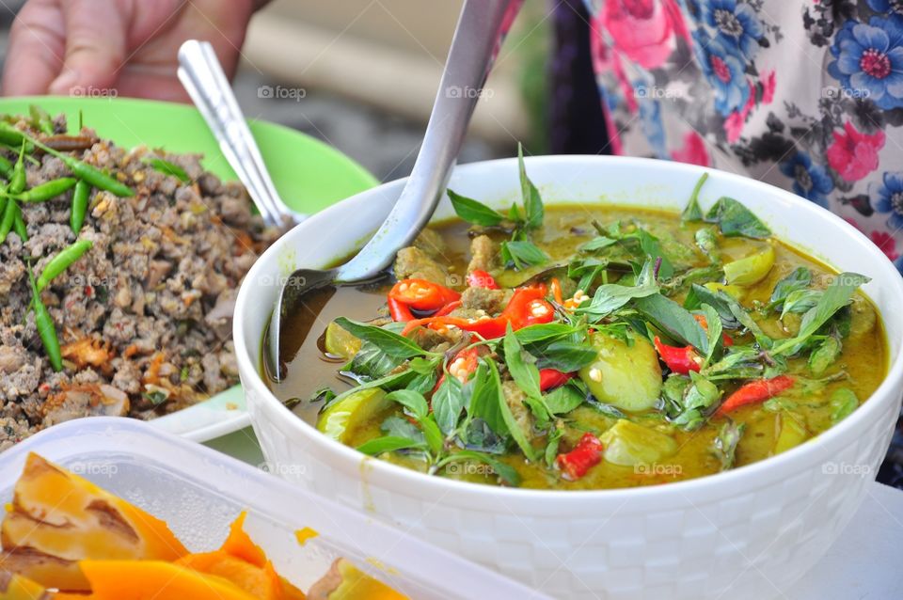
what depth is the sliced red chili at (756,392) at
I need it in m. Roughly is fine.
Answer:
The sliced red chili at (756,392) is at a depth of 0.46 metres.
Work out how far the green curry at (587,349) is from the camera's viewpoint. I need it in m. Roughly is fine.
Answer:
The z-distance from the camera to the green curry at (587,349) is 0.46 metres.
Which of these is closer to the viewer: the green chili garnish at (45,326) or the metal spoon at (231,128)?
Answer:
Of the green chili garnish at (45,326) and the metal spoon at (231,128), nearest the camera position is the green chili garnish.
